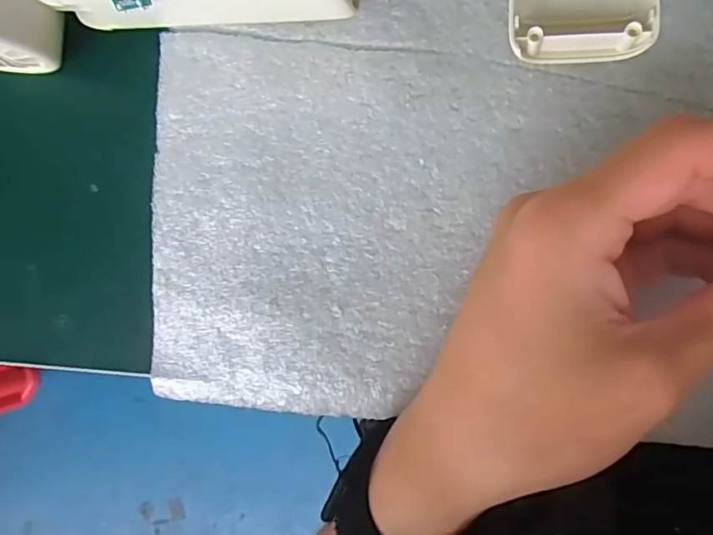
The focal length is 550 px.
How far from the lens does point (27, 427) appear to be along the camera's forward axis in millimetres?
1129

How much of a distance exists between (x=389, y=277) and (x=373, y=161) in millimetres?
44

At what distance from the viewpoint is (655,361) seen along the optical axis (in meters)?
0.13

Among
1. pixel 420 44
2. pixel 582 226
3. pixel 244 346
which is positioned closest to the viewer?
pixel 582 226

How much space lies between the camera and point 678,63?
182 mm

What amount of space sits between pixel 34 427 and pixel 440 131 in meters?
1.20

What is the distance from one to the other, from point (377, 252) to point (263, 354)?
59 mm

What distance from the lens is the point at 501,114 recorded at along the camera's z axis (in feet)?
0.63

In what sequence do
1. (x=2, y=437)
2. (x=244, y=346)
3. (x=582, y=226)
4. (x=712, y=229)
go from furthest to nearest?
(x=2, y=437), (x=244, y=346), (x=712, y=229), (x=582, y=226)

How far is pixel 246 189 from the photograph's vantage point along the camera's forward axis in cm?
20.7

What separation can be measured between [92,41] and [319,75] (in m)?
0.10

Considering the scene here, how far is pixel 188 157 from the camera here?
212 millimetres

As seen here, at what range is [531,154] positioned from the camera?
7.52 inches

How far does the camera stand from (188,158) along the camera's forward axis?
0.695 ft

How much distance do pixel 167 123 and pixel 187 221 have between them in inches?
1.50

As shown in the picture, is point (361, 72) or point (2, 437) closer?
point (361, 72)

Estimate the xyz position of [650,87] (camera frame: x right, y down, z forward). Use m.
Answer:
(0.104, -0.063, 0.183)

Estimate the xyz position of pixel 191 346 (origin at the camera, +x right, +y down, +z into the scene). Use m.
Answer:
(-0.064, 0.031, 0.222)

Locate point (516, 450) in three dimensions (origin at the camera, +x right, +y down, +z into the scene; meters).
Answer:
(0.042, 0.048, 0.143)

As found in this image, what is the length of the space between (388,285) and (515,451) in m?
0.08

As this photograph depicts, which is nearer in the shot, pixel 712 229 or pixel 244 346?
pixel 712 229

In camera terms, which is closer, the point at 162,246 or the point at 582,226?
the point at 582,226

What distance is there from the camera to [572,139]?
188 millimetres
